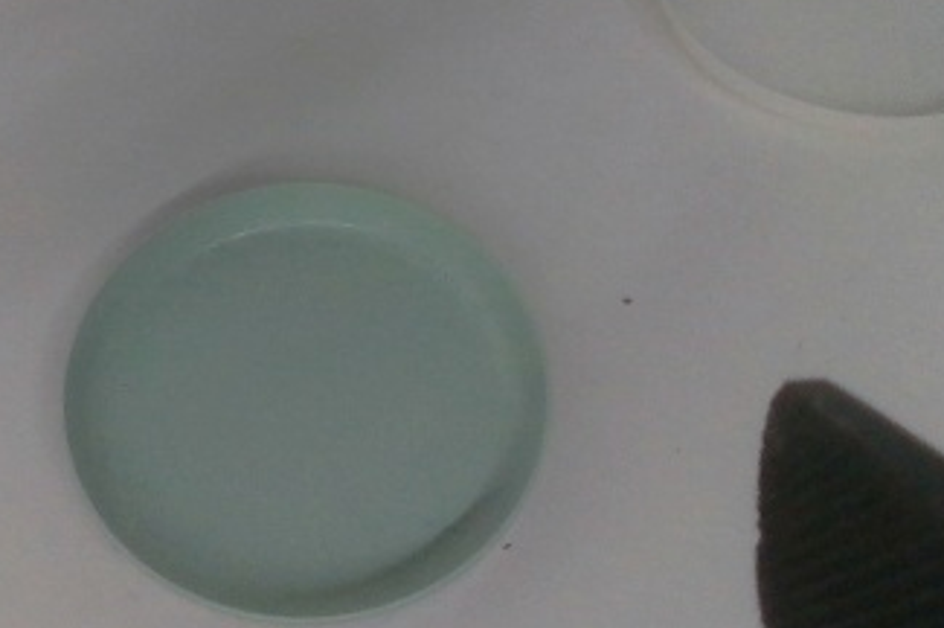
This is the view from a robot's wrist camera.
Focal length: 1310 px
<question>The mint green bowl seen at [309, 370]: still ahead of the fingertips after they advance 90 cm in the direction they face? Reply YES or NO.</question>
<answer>NO</answer>
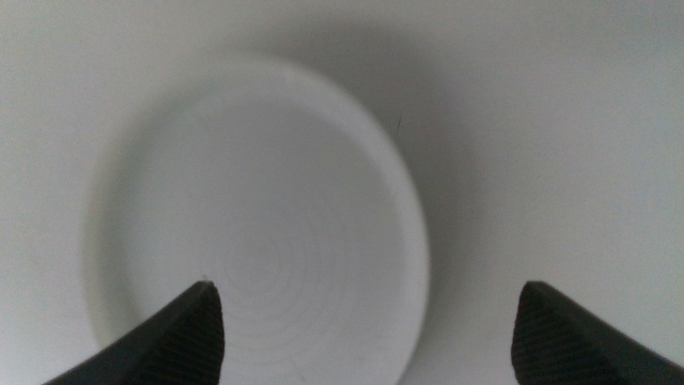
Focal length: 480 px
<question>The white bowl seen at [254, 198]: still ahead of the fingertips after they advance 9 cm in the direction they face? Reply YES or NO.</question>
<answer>YES</answer>
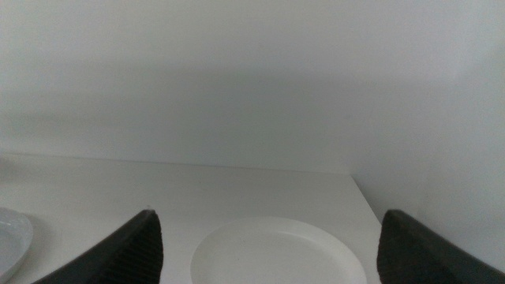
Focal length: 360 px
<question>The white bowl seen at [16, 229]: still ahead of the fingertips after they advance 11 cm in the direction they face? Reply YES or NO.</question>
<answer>YES</answer>
